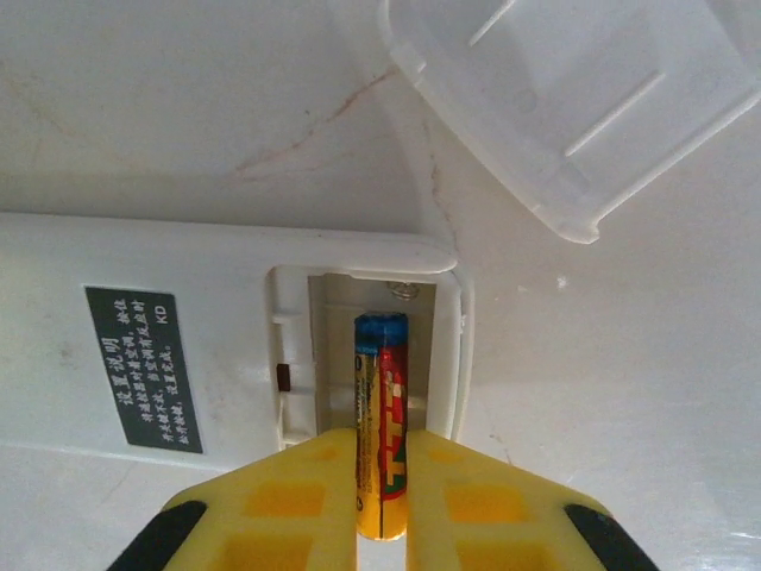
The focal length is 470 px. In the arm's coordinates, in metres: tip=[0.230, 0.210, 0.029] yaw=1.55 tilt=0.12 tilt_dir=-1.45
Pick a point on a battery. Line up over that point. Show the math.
Battery: pixel (378, 332)
Going straight down, the gripper lands at: (384, 452)
Gap right in the image ≈ -0.003 m
Gap up in the image ≈ 0.025 m
Image right, in the arm's axes = (cos(yaw), sin(yaw)) = (cos(1.55), sin(1.55)) = (0.021, 1.000)
Image up, in the arm's axes = (-sin(yaw), cos(yaw)) = (-1.000, 0.021)
Move = gap right · image right + gap up · image up = -0.003 · (0.021, 1.000) + 0.025 · (-1.000, 0.021) = (-0.025, -0.002) m
Target = tip + move = (0.230, 0.210) + (-0.025, -0.002) = (0.205, 0.208) m
Distance to move = √((-0.025)² + (-0.002)²) = 0.025 m
Lined up before the move (within 0.02 m)? 0.025 ≥ 0.02, so no
